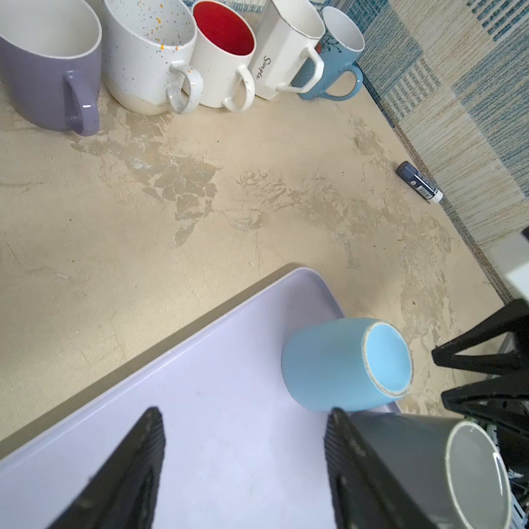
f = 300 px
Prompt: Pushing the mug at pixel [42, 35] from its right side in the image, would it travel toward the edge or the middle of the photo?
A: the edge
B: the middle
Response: A

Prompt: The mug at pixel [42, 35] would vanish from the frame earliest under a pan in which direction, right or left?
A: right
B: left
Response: A

